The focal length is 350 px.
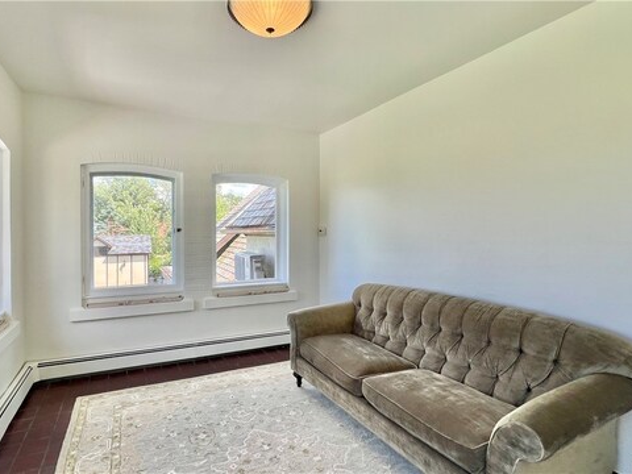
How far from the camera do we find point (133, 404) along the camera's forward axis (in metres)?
2.51

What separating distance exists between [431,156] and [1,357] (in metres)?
3.56

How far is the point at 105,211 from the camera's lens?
318cm

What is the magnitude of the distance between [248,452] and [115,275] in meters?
2.18

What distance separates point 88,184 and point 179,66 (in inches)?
59.6

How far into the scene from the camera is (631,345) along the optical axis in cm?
182

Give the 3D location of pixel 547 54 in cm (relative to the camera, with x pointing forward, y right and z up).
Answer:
(223, 136, 109)

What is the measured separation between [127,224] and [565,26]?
11.9 ft

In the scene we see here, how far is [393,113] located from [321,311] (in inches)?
75.9

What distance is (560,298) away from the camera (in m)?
2.21

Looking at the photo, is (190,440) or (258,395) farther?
(258,395)

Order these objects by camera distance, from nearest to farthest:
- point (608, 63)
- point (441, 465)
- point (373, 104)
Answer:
1. point (441, 465)
2. point (608, 63)
3. point (373, 104)

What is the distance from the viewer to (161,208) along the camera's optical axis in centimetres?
346

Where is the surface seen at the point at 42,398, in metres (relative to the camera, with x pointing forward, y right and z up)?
(2.56, -2.18, -1.29)

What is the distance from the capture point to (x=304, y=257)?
4289 mm

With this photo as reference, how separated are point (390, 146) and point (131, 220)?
8.61 ft

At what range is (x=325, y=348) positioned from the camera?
2.64 meters

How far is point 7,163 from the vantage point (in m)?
2.39

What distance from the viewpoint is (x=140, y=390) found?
276 cm

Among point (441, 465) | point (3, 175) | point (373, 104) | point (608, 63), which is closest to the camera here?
point (441, 465)

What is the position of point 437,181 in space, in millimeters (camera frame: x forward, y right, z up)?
(2924, 963, 452)

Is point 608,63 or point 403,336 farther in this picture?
point 403,336

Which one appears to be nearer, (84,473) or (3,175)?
(84,473)
